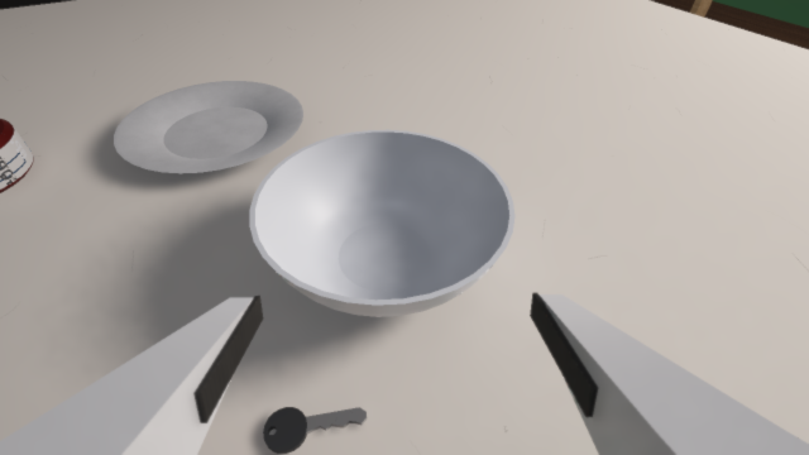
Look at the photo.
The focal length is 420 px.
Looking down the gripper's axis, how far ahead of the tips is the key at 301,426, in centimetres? The key at 301,426: 6.3 centimetres.
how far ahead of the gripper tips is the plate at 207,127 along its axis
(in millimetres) Still 310 millimetres.
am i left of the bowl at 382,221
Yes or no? No.
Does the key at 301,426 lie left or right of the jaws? The key at 301,426? left.
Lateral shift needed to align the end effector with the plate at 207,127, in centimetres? I'd say 17.6 centimetres to the left.
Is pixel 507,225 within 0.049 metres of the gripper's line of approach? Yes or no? No.
